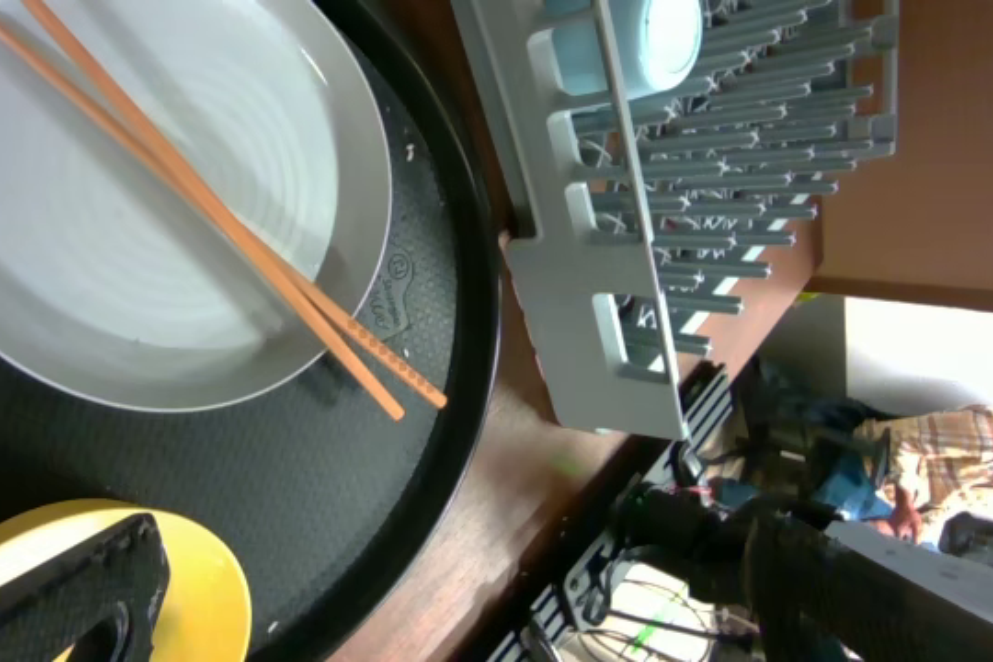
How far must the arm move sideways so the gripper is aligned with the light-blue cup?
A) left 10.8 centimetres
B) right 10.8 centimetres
B) right 10.8 centimetres
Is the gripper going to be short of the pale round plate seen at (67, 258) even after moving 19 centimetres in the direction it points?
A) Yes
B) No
B) No
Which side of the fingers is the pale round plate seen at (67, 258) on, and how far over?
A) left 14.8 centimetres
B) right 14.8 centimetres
A) left 14.8 centimetres
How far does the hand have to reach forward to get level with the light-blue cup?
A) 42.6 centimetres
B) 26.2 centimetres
B) 26.2 centimetres
